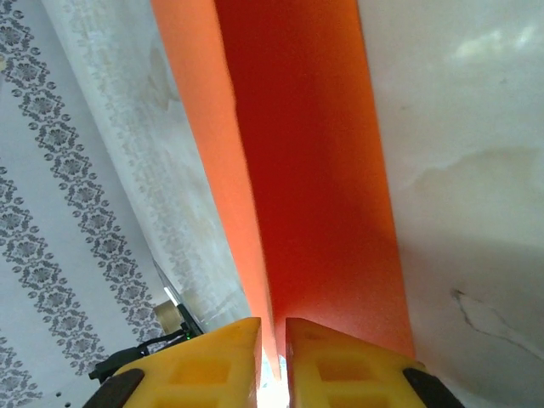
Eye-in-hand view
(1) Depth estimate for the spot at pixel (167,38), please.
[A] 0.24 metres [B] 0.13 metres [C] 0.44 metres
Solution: [B] 0.13 metres
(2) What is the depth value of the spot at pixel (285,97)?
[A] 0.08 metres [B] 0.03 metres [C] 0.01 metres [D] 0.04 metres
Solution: [A] 0.08 metres
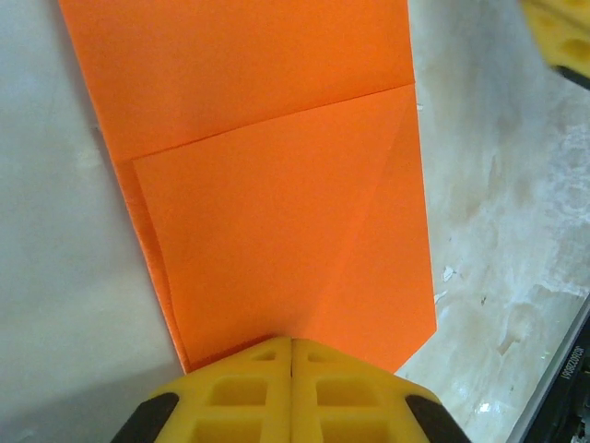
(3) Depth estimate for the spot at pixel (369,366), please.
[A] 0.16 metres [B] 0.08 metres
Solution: [B] 0.08 metres
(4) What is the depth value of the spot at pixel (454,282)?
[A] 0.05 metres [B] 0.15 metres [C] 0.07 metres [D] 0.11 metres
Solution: [B] 0.15 metres
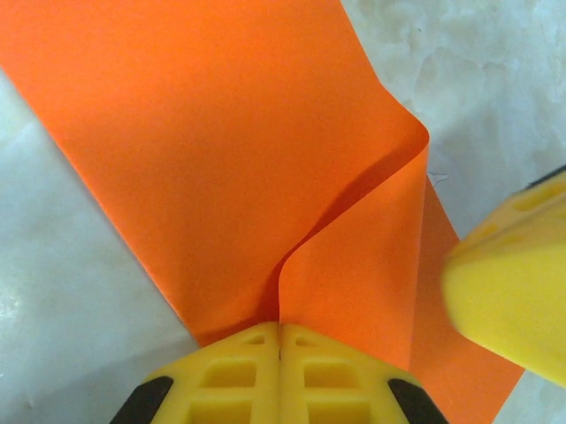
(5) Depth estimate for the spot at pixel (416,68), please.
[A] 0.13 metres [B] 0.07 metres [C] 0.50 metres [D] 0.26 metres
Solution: [A] 0.13 metres
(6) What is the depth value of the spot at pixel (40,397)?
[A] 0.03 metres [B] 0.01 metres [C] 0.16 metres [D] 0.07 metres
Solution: [D] 0.07 metres
